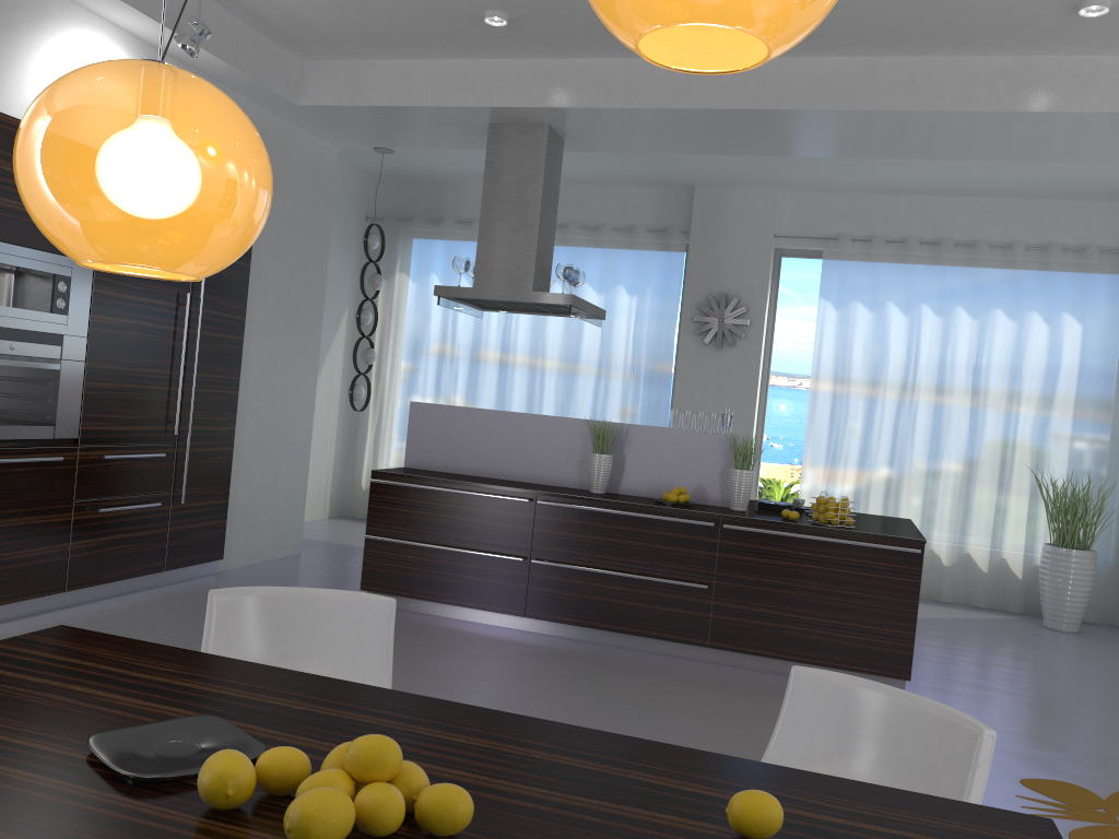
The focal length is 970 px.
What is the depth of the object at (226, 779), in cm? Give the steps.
Endpoints: (226, 748), (226, 810)
True size ≈ 8.6 cm
Size in pixels = 810 − 748 = 62 px
Distance = focal length × true size / size in pixels = 970 × 8.6 / 62 = 134.5 cm
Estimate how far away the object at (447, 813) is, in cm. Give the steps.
Endpoints: (414, 809), (473, 809)
True size ≈ 8.2 cm
Size in pixels = 473 − 414 = 59 px
Distance = focal length × true size / size in pixels = 970 × 8.2 / 59 = 134.8 cm
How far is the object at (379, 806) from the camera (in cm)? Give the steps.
Endpoints: (378, 781), (378, 837)
True size ≈ 7.5 cm
Size in pixels = 837 − 781 = 56 px
Distance = focal length × true size / size in pixels = 970 × 7.5 / 56 = 129.9 cm
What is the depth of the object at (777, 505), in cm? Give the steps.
Endpoints: (756, 505), (793, 505)
True size ≈ 23.4 cm
Size in pixels = 793 − 756 = 37 px
Distance = focal length × true size / size in pixels = 970 × 23.4 / 37 = 613.5 cm
